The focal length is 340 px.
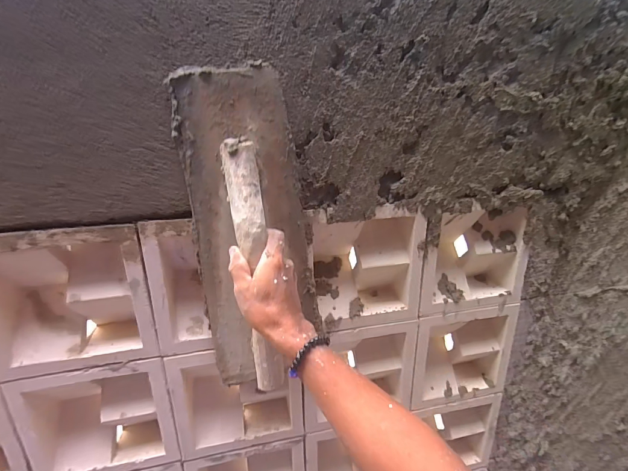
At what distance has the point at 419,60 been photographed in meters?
0.44

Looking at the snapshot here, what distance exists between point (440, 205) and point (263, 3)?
1.146 ft

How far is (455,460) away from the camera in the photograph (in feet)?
1.01

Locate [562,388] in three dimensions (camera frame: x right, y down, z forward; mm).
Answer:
(522, 323, 719)

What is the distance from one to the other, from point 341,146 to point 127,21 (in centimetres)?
27.0

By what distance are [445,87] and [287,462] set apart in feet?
2.18

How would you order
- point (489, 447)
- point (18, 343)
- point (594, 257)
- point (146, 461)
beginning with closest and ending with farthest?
point (18, 343) → point (146, 461) → point (594, 257) → point (489, 447)

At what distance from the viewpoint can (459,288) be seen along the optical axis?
59.1cm

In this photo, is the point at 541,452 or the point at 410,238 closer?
the point at 410,238

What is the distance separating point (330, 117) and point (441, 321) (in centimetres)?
38.3

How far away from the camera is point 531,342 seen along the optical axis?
65.9 cm

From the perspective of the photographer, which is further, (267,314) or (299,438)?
(299,438)

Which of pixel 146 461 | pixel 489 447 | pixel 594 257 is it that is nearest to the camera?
pixel 146 461

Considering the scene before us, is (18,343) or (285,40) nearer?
(285,40)

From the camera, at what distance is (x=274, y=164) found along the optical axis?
426 mm

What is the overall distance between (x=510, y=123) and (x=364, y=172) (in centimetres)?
23.1

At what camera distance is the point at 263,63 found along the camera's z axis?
0.39 metres

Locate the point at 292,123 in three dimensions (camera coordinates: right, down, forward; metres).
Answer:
(-0.027, -0.139, 0.424)

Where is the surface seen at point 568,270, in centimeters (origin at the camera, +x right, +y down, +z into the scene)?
(46.4, 6.4, 62.4)

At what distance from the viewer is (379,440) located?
32.1 cm

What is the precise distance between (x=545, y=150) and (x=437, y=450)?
0.46 m

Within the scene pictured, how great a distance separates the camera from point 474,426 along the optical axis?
70.9 centimetres

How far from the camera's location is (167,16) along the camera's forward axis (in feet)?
1.19
